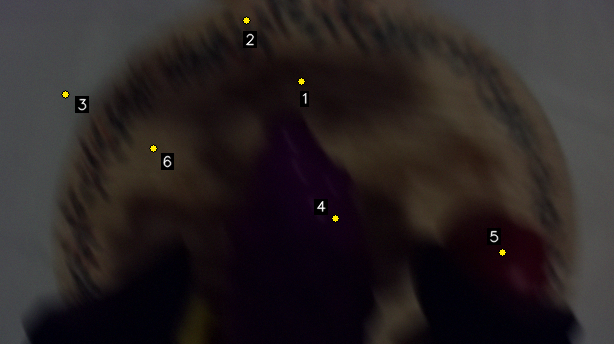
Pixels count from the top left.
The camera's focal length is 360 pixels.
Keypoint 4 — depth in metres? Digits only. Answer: 0.131
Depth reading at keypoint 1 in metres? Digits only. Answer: 0.170
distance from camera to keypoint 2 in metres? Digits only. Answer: 0.164
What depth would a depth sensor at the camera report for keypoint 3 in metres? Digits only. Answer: 0.169
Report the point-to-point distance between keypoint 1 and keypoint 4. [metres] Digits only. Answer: 0.074
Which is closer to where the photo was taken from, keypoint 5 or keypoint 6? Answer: keypoint 5
